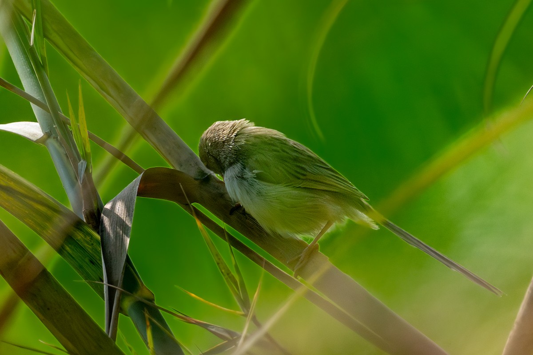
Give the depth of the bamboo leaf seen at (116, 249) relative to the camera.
around 18 centimeters
